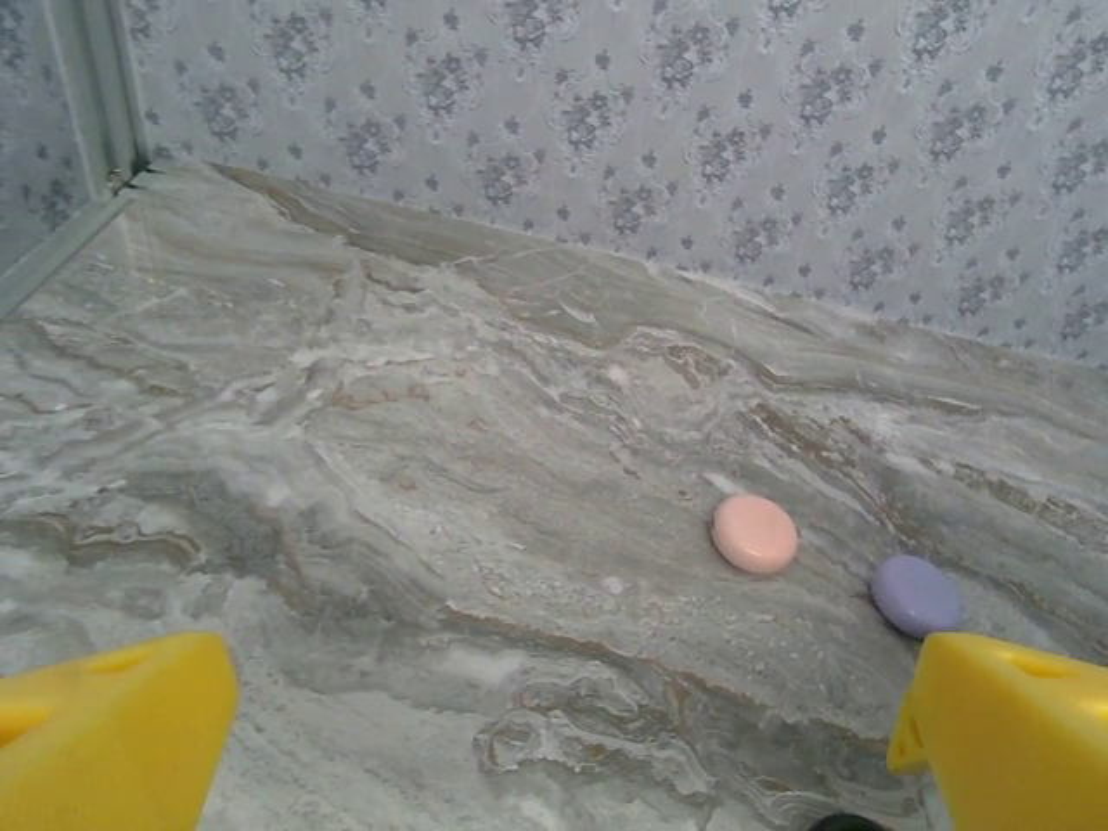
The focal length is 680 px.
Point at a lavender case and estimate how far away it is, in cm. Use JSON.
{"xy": [914, 594], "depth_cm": 37.1}
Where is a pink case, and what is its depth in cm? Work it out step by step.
Position in the image: (755, 532)
Edges: (721, 502), (786, 566)
Span in the image = sqrt((786 - 721)**2 + (566 - 502)**2) = 91 px
True span ~ 4.9 cm
Depth = focal length * true span / span in the image = 680 * 4.9 / 91 = 36.6 cm
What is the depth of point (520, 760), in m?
0.281
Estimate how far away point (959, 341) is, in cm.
64.1
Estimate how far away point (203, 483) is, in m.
0.339
